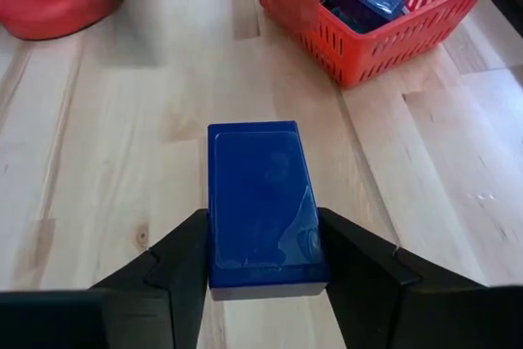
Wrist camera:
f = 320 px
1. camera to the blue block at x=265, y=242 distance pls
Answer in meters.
0.092 meters or so.
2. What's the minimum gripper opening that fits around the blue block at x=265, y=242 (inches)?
Something like 1.3 inches.
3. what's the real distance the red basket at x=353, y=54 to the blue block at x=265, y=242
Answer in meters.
roughly 0.149 meters
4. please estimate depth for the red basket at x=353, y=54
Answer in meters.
Roughly 0.192 meters.
